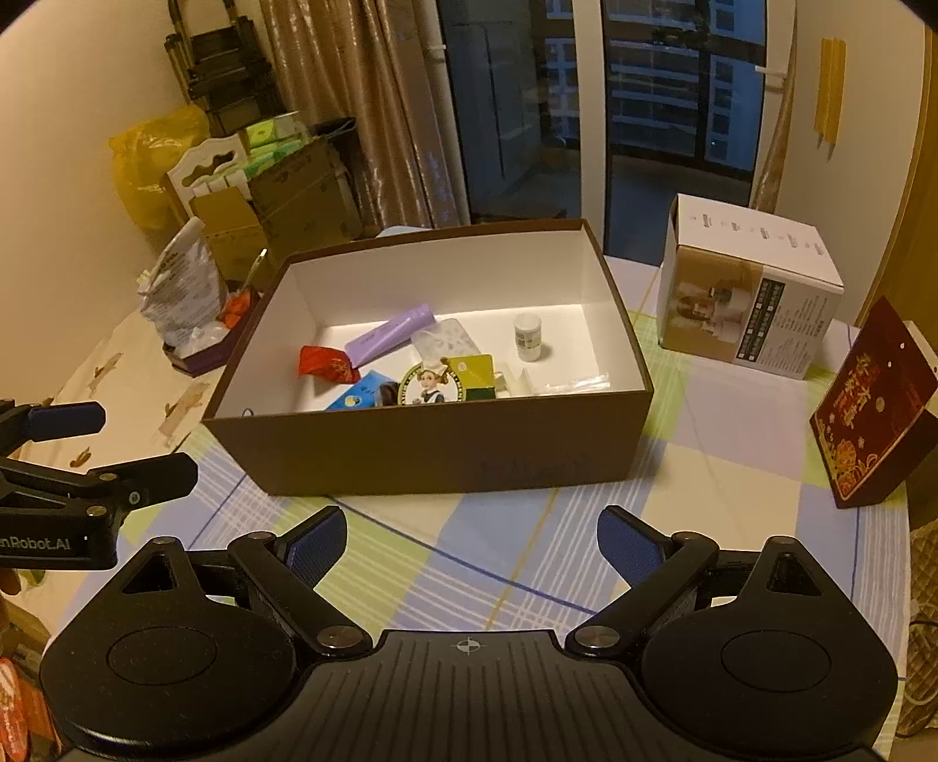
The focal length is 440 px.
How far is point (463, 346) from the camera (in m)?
0.438
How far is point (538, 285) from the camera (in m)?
0.462
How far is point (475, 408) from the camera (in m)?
0.266
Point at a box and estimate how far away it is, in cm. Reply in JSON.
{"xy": [750, 292], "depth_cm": 31.6}
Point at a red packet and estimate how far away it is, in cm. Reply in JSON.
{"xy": [327, 363], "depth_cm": 43.0}
